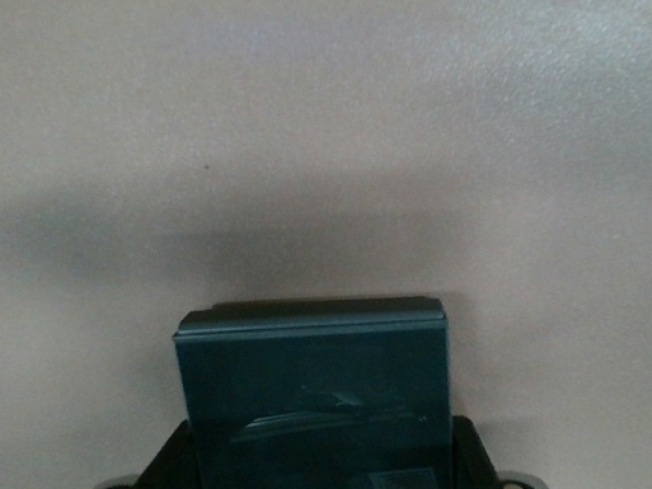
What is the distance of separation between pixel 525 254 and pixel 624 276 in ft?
0.091

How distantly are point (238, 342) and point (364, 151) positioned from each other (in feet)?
0.195

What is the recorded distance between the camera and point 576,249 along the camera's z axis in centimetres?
12.8

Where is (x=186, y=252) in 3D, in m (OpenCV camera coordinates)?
(-0.039, 0.002, 0.143)

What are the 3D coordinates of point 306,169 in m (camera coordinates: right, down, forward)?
(-0.005, -0.020, 0.133)

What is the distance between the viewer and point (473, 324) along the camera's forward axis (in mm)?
136

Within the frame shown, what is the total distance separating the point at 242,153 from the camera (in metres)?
0.134

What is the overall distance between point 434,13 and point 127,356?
0.130 meters

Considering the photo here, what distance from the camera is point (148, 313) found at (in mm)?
148

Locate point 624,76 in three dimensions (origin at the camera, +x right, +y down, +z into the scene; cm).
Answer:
(7.4, -4.2, 11.7)

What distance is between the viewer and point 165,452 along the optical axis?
0.133 metres

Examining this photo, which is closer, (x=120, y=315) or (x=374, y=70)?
(x=374, y=70)

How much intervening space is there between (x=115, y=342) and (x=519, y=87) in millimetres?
135

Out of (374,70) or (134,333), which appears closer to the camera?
(374,70)

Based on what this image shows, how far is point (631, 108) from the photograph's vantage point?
0.119 m

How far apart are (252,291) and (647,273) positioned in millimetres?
109

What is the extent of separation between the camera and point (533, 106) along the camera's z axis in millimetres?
122

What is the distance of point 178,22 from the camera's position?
12.9 centimetres

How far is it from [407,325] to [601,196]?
0.202ft

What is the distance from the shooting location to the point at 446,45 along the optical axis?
12.2 centimetres

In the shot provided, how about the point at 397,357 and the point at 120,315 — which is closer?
the point at 397,357
